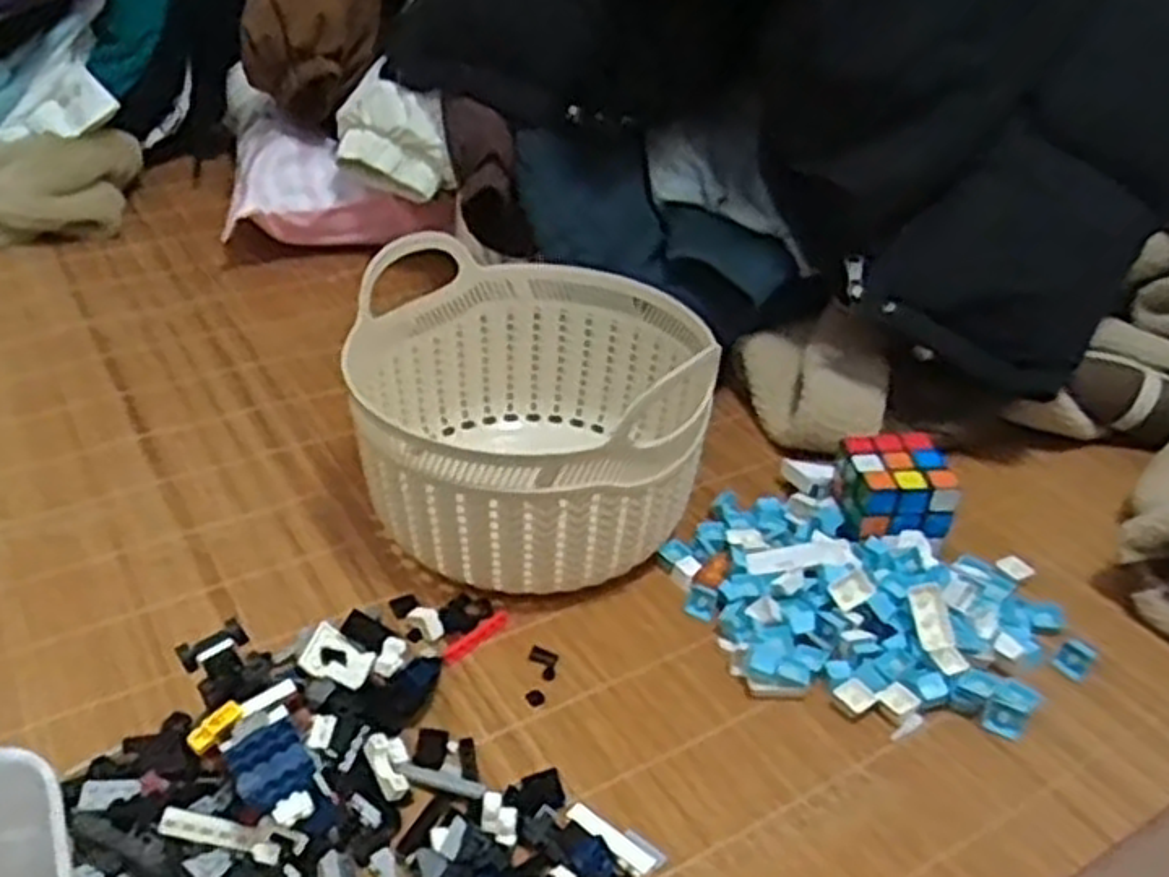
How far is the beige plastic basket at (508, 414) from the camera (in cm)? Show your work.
Edge pixels: (340, 369), (719, 369)
Physical span ≈ 24.0 cm
Apparent span = 719 − 340 = 379 px
Focal length ≈ 1050 px
Distance from the camera = focal length × physical span ÷ apparent span = 1050 × 24.0 ÷ 379 = 66.5 cm
